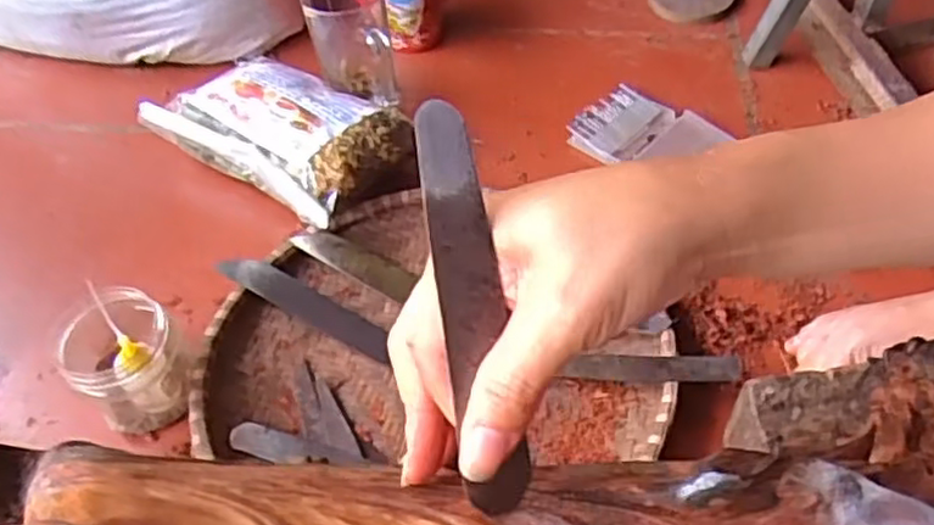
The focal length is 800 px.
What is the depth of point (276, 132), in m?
0.699
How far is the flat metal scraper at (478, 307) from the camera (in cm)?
25.6
